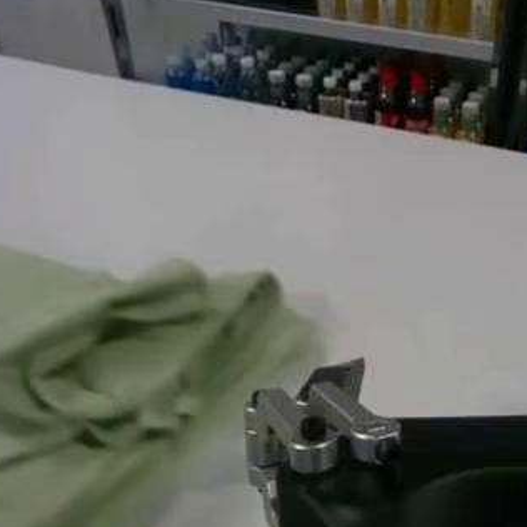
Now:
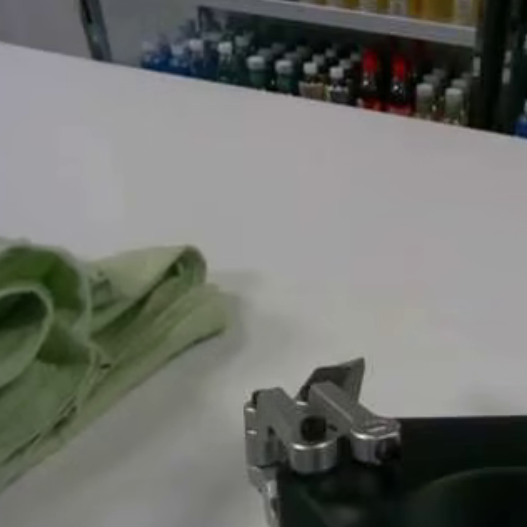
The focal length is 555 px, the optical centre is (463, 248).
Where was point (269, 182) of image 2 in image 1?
[300, 198]
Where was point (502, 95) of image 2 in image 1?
[518, 109]
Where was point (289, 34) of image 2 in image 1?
[309, 48]
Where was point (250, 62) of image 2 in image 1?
[272, 76]
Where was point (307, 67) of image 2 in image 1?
[327, 80]
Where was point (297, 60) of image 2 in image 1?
[317, 74]
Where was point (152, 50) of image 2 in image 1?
[176, 64]
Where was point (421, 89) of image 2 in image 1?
[437, 102]
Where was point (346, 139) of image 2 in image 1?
[372, 155]
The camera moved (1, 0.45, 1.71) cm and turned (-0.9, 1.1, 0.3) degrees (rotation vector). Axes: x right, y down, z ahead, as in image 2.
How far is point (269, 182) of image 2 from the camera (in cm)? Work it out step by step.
In image 1: (300, 198)
Lens distortion: small
Without the rotation = (300, 198) rotated by (0.9, -1.1, -0.3) degrees = (288, 190)
Disparity in x = 288 - 269 = 19 px
Pixels from centre = 288 - 463 = -175 px
Depth = (focal length · move right - pixels from centre · move ahead) / disparity = (555 · 1 - (-175) · 1.71) / 19 = (555 - (-299.25)) / 19 = 854.25 / 19 = 45.0 cm
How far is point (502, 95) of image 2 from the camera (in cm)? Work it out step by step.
In image 1: (518, 109)
Lens distortion: small
Without the rotation = (518, 109) rotated by (0.9, -1.1, -0.3) degrees = (507, 100)
Disparity in x = 507 - 502 = 5 px, too small to triangulate
Estimated depth ≈ 117.8 cm
